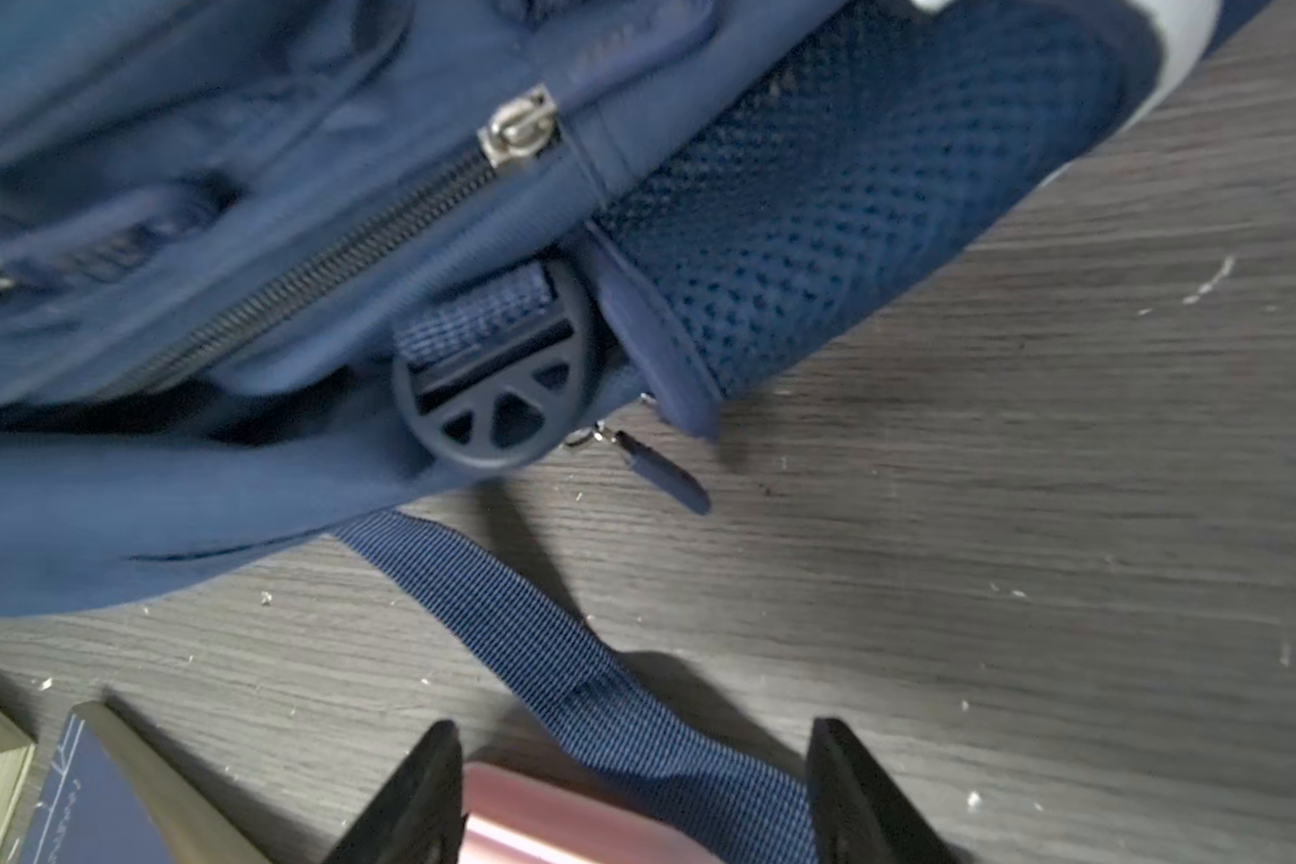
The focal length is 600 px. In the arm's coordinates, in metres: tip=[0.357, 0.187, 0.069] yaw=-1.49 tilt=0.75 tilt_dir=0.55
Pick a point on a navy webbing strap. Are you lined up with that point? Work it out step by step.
Navy webbing strap: pixel (709, 790)
Spot straight below the gripper: (745, 672)
Gap right in the image ≈ -0.009 m
Gap up in the image ≈ -0.025 m
Image right, in the arm's axes = (cos(yaw), sin(yaw)) = (cos(-1.49), sin(-1.49)) = (0.081, -0.997)
Image up, in the arm's axes = (-sin(yaw), cos(yaw)) = (0.997, 0.081)
Move = gap right × image right + gap up × image up = -0.009 × (0.081, -0.997) + (-0.025) × (0.997, 0.081) = (-0.026, 0.007) m
Goal = tip + move = (0.357, 0.187) + (-0.026, 0.007) = (0.331, 0.194) m
Length of the move = √((-0.026)² + 0.007²) = 0.027 m
Lined up (within 0.02 m)? 0.027 ≥ 0.02, so no
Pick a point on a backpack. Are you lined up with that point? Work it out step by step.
Backpack: pixel (279, 214)
Spot straight below the gripper: (745, 672)
Gap right in the image ≈ -0.047 m
Gap up in the image ≈ 0.075 m
Image right, in the arm's axes = (cos(yaw), sin(yaw)) = (cos(-1.49), sin(-1.49)) = (0.081, -0.997)
Image up, in the arm's axes = (-sin(yaw), cos(yaw)) = (0.997, 0.081)
Move = gap right × image right + gap up × image up = -0.047 × (0.081, -0.997) + 0.075 × (0.997, 0.081) = (0.071, 0.053) m
Goal = tip + move = (0.357, 0.187) + (0.071, 0.053) = (0.428, 0.240) m
Length of the move = √(0.071² + 0.053²) = 0.089 m
Lined up (within 0.02 m)? 0.089 ≥ 0.02, so no
